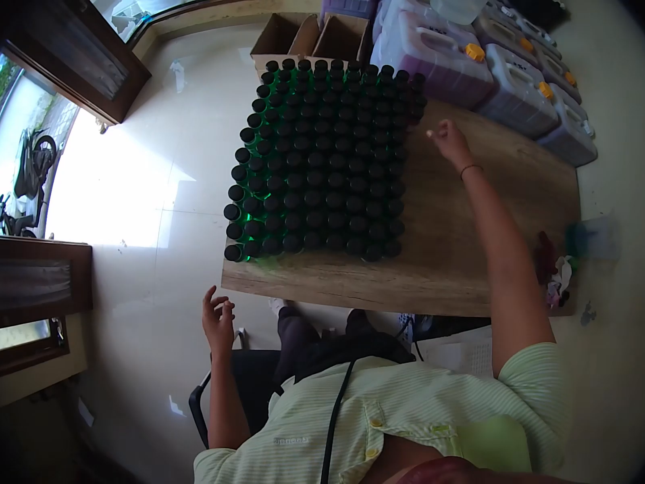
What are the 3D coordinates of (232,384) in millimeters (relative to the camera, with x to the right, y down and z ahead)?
(-167, 262, 384)

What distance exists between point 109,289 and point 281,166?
1.845 metres

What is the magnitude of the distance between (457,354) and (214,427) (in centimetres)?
97.2

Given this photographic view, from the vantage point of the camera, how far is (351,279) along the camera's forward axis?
55.1cm

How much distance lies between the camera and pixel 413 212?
56.5cm

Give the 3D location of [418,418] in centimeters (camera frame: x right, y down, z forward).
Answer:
(8.9, 16.4, 17.7)

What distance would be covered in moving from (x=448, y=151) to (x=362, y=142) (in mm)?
180

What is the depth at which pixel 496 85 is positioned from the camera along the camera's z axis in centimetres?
46.5

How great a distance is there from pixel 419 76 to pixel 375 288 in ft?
1.769

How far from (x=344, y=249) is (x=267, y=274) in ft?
0.633

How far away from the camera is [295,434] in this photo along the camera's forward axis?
0.186 m

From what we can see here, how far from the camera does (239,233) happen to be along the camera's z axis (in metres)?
0.488

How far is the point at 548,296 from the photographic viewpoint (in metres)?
0.547

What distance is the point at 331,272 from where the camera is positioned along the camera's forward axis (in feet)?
1.828

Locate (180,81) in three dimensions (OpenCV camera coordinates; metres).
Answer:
(-1.552, -1.753, 1.950)

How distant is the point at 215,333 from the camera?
422 millimetres

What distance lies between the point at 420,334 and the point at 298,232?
80.8 cm

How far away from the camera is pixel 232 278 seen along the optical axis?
0.549 meters
